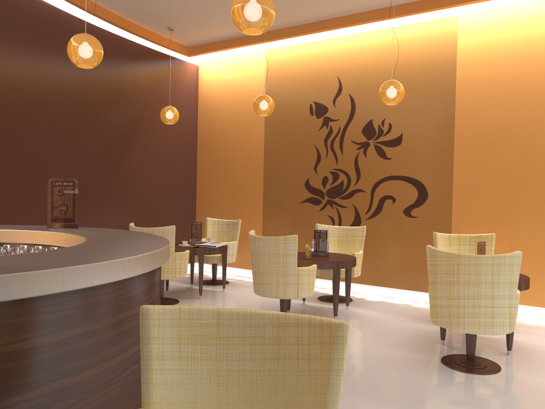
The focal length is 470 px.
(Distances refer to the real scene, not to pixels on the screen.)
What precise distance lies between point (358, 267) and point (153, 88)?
4498mm

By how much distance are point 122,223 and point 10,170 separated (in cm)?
212

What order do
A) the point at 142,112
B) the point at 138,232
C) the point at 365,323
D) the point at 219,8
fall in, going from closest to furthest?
the point at 138,232, the point at 365,323, the point at 219,8, the point at 142,112

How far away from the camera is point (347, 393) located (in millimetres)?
3396

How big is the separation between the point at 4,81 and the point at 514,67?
618 centimetres

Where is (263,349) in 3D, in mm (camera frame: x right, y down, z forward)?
(-32, 527, 1717)

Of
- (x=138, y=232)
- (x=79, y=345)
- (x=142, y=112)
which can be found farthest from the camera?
(x=142, y=112)

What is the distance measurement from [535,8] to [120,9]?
5.50 m

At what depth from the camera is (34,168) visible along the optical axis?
5.90m

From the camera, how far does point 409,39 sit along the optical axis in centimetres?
670

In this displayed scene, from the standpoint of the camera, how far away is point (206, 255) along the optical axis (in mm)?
7208

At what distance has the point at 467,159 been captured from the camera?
20.6 ft

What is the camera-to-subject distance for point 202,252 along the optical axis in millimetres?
6317

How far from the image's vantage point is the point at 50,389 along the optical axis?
194 cm

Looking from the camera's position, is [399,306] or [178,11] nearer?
[399,306]

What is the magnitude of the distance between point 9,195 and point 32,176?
1.41ft

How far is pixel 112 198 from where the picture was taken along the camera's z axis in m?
7.19

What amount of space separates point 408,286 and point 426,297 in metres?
0.29

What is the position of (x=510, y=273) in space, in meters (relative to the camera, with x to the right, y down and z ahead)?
(1.84, 0.54, 3.66)

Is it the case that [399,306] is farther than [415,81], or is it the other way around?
[415,81]

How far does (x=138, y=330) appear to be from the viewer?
2.46 m

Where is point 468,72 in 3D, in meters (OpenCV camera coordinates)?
(2.60, -1.76, 6.27)

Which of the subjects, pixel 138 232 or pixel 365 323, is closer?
pixel 138 232
